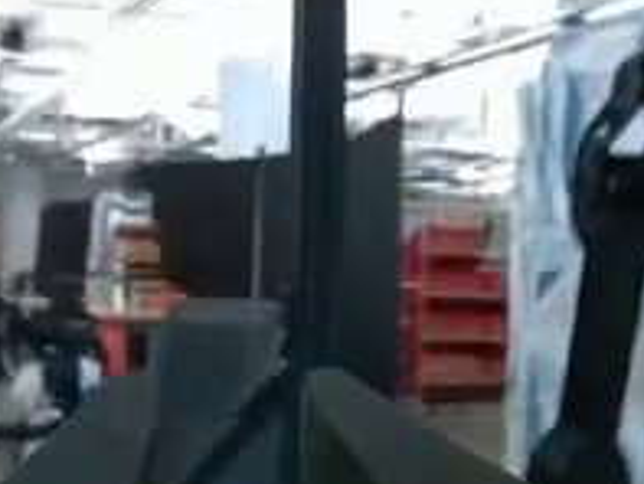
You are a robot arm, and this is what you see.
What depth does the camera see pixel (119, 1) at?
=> 5.34 meters
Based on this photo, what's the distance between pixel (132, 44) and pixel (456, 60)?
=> 1.65 meters
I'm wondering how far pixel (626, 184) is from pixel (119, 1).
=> 4.81 meters
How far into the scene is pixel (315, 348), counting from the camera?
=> 0.82 meters
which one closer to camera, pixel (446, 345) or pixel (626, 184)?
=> pixel (626, 184)
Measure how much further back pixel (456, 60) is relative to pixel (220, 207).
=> 1.36 meters
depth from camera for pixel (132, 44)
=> 5.36 meters
